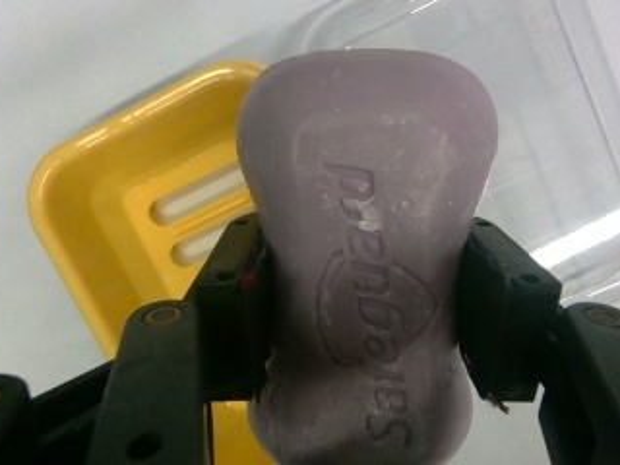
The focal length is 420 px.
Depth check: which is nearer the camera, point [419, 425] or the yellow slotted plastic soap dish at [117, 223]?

Looks like point [419, 425].

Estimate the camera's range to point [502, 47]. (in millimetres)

Roughly 148 millimetres.

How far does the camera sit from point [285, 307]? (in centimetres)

Roughly 7.8 centimetres.

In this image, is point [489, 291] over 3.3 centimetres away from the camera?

yes

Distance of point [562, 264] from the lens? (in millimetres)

Somewhere near 158 millimetres.

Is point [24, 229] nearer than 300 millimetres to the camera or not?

yes

